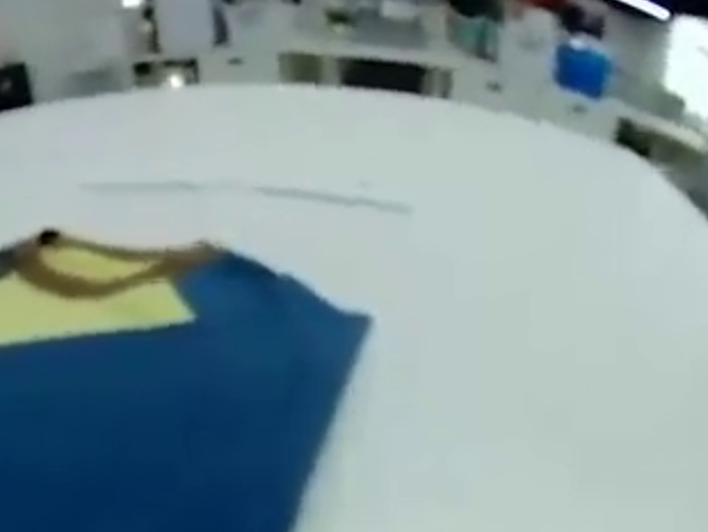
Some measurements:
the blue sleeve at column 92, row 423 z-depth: 6.3 inches
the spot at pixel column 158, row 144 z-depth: 21.3 inches
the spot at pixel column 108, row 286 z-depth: 9.8 inches
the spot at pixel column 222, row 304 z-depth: 9.4 inches
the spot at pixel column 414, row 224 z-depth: 14.1 inches
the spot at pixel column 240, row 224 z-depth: 13.2 inches
